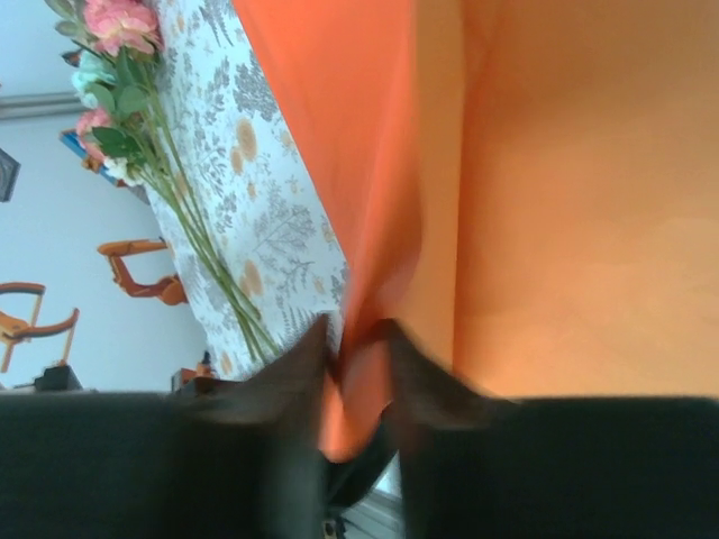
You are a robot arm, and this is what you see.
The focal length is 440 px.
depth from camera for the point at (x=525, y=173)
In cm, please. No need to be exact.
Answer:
The point at (x=525, y=173) sits 21 centimeters from the camera.
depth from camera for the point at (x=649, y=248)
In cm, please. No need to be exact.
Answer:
The point at (x=649, y=248) sits 18 centimeters from the camera.
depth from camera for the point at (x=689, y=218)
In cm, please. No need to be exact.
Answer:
The point at (x=689, y=218) sits 16 centimeters from the camera.
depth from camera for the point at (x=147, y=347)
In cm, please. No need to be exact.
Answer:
The point at (x=147, y=347) sits 85 centimeters from the camera.
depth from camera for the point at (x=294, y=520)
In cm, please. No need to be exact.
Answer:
The point at (x=294, y=520) sits 7 centimeters from the camera.
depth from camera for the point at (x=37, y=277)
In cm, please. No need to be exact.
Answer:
The point at (x=37, y=277) sits 78 centimeters from the camera.
